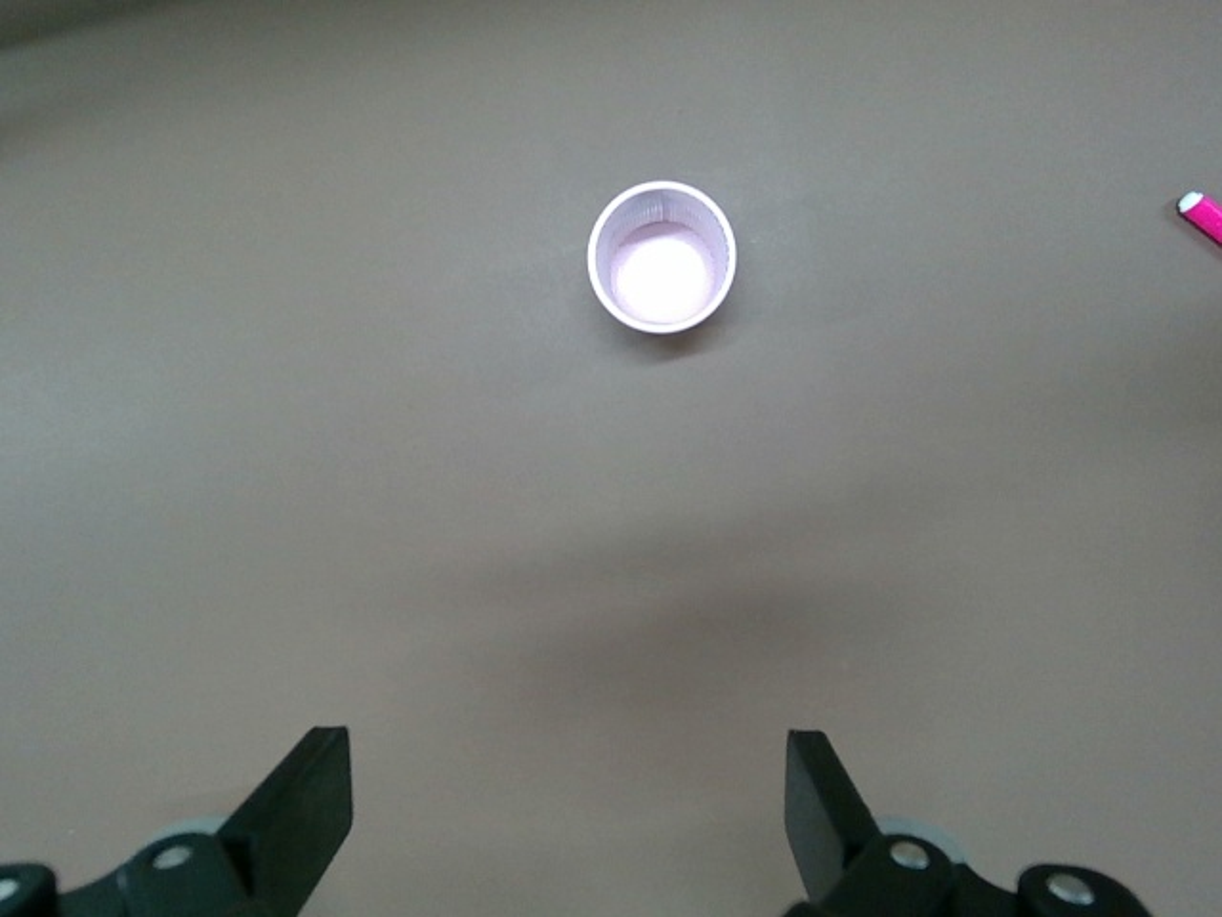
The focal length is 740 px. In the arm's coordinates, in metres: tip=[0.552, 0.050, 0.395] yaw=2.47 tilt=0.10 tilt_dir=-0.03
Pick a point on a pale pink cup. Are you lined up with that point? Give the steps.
Pale pink cup: pixel (663, 256)
Where the gripper would land: (645, 472)
Offset right in the picture ≈ 0.014 m
Offset up in the picture ≈ 0.157 m
Picture right, in the arm's axes = (cos(yaw), sin(yaw)) = (cos(2.47), sin(2.47)) = (-0.783, 0.622)
Picture up, in the arm's axes = (-sin(yaw), cos(yaw)) = (-0.622, -0.783)
Move = offset right × picture right + offset up × picture up = 0.014 × (-0.783, 0.622) + 0.157 × (-0.622, -0.783) = (-0.109, -0.114) m
Goal = tip + move = (0.552, 0.050) + (-0.109, -0.114) = (0.443, -0.064) m
Distance to move = √((-0.109)² + (-0.114)²) = 0.158 m
Lined up (within 0.02 m)? 0.158 ≥ 0.02, so no
